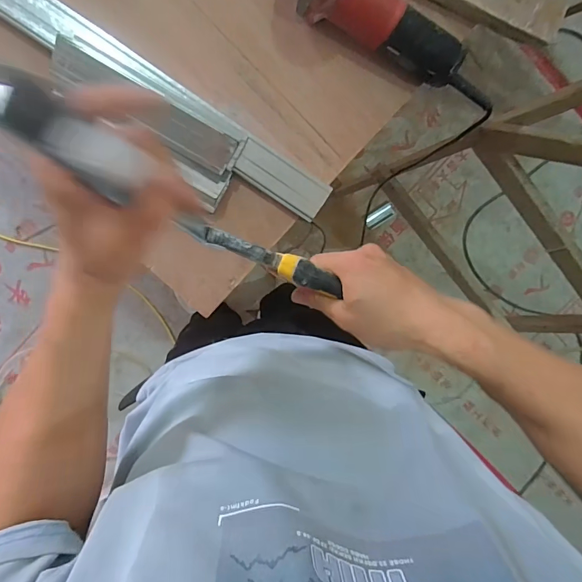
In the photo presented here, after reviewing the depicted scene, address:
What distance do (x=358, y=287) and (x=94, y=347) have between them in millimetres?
213

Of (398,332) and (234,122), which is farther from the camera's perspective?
(234,122)

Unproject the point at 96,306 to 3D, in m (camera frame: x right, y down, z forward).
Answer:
(-0.137, 0.010, 0.263)

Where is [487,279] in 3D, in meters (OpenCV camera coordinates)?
(0.635, -0.043, 1.439)

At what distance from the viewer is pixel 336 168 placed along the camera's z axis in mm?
548

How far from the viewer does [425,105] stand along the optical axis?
1.281 m

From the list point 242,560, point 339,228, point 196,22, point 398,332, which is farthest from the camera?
point 339,228

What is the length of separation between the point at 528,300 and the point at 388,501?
146.5 centimetres

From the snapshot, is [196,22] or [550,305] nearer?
[196,22]

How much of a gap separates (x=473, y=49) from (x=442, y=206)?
1.609ft

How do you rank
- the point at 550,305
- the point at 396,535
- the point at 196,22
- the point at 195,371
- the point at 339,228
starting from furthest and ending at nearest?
the point at 550,305 > the point at 339,228 > the point at 196,22 > the point at 195,371 > the point at 396,535

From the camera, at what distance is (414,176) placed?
51.65 inches

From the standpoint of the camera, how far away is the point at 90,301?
26.0cm

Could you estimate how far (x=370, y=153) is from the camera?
1267 mm

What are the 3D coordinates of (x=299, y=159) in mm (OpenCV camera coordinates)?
(5, -178, 540)

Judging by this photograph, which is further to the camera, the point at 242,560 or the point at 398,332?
the point at 398,332

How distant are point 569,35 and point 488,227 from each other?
1.926ft

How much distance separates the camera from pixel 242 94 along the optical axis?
0.513 meters

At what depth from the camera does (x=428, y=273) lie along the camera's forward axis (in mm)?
1347

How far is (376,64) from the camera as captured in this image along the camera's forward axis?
0.523 meters

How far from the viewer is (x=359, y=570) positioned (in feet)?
0.699

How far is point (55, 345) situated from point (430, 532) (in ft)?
0.843

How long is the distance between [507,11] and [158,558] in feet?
2.203
